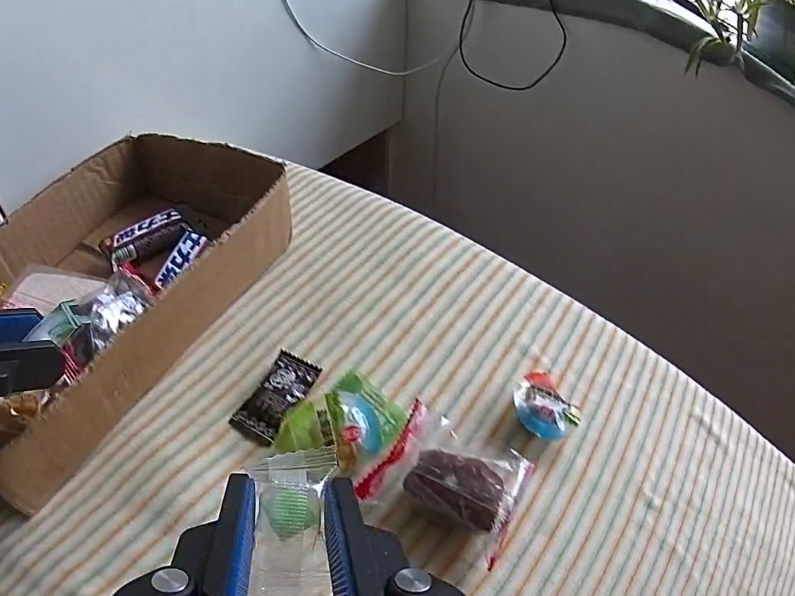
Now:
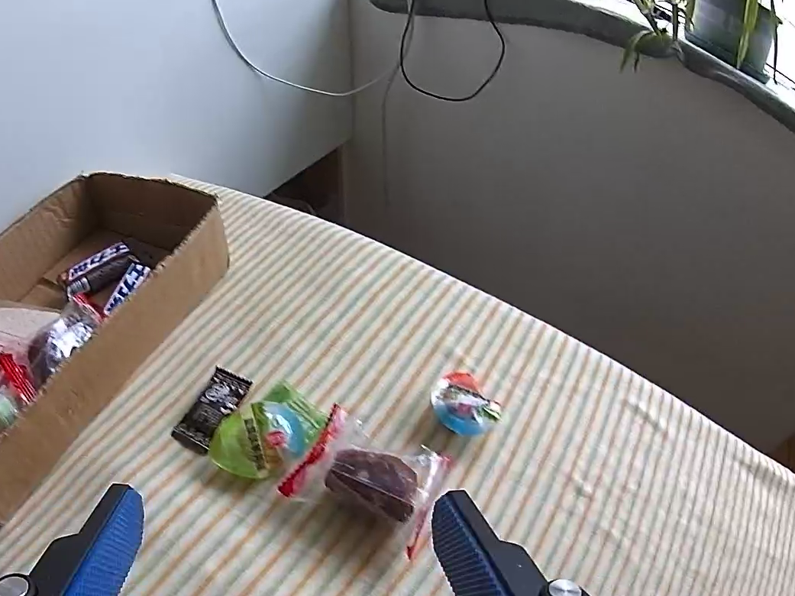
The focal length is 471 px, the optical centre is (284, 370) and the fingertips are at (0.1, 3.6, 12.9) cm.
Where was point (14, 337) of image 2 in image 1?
[52, 305]
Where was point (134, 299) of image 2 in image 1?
[195, 270]
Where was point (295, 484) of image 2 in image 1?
[371, 486]
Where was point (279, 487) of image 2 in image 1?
[354, 488]
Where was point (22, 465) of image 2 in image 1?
[59, 450]
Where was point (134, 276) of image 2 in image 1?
[189, 245]
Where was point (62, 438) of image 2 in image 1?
[104, 422]
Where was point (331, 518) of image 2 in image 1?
[405, 524]
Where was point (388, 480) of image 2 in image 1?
[476, 485]
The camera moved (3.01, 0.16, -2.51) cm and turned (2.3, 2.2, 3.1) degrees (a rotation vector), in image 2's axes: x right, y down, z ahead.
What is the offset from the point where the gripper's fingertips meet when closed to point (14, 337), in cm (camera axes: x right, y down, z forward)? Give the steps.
Same point in image 1: (52, 305)
Lens distortion: too large to triangulate
Depth ~ 27.8 cm
Right of the camera ~ -18.0 cm
Down from the camera ~ -2.2 cm
From the fingertips = (right, down, depth) - fingertips = (-18.0, -2.2, 27.8) - (0.1, 3.6, 12.9) = (-18.1, -5.8, 14.9) cm
Would the fingertips close on that exact spot? no
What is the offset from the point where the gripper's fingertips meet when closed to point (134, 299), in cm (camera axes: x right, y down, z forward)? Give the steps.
Same point in image 1: (195, 270)
Lens distortion: too large to triangulate
Depth ~ 26.1 cm
Right of the camera ~ -8.7 cm
Down from the camera ~ -4.2 cm
From the fingertips = (right, down, depth) - fingertips = (-8.7, -4.2, 26.1) - (0.1, 3.6, 12.9) = (-8.8, -7.8, 13.2) cm
Would the fingertips close on that exact spot? no
